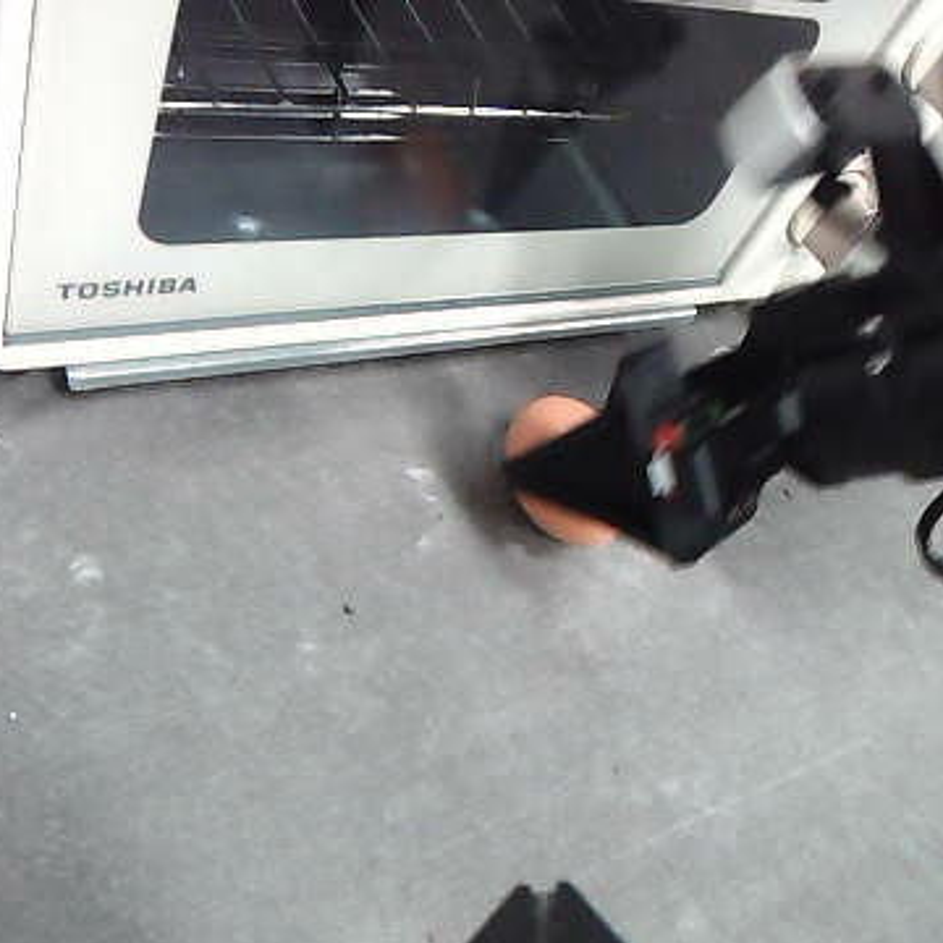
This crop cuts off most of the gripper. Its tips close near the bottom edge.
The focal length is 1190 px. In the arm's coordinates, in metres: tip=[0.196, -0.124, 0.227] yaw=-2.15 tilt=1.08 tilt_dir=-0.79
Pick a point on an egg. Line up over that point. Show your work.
Egg: pixel (554, 417)
Where the gripper would land: below the picture
Gap right in the picture ≈ 0.065 m
Gap up in the picture ≈ 0.277 m
Picture right, in the arm's axes = (cos(yaw), sin(yaw)) = (cos(-2.15), sin(-2.15)) = (-0.547, -0.837)
Picture up, in the arm's axes = (-sin(yaw), cos(yaw)) = (0.837, -0.547)
Move = gap right × picture right + gap up × picture up = 0.065 × (-0.547, -0.837) + 0.277 × (0.837, -0.547) = (0.196, -0.206) m
New position = tip + move = (0.196, -0.124) + (0.196, -0.206) = (0.392, -0.330) m
Length of the move = √(0.196² + (-0.206)²) = 0.284 m
Lined up already (within 0.02 m)? 0.284 ≥ 0.02, so no
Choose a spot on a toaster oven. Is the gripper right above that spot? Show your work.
Toaster oven: pixel (155, 189)
Where the gripper would land: below the picture
Gap right in the picture ≈ -0.076 m
Gap up in the picture ≈ 0.243 m
Picture right, in the arm's axes = (cos(yaw), sin(yaw)) = (cos(-2.15), sin(-2.15)) = (-0.547, -0.837)
Picture up, in the arm's axes = (-sin(yaw), cos(yaw)) = (0.837, -0.547)
Move = gap right × picture right + gap up × picture up = -0.076 × (-0.547, -0.837) + 0.243 × (0.837, -0.547) = (0.245, -0.069) m
New position = tip + move = (0.196, -0.124) + (0.245, -0.069) = (0.441, -0.193) m
Length of the move = √(0.245² + (-0.069)²) = 0.255 m
Lined up (within 0.02 m)? 0.255 ≥ 0.02, so no
